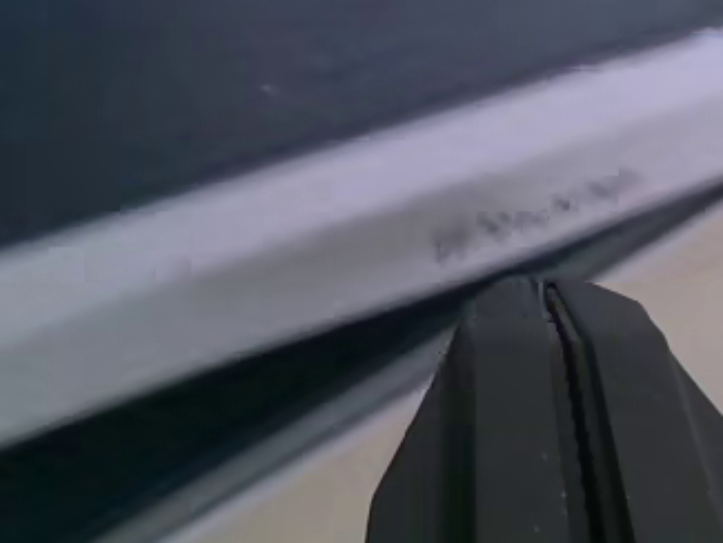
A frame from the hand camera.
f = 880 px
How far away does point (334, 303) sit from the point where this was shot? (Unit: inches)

4.3 in.

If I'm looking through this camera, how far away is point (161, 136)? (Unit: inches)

3.8 in.

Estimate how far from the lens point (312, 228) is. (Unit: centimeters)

9.8 cm.

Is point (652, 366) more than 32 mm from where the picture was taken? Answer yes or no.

Yes.

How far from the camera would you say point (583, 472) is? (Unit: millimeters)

66 mm.

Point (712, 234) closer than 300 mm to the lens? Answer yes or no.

Yes.

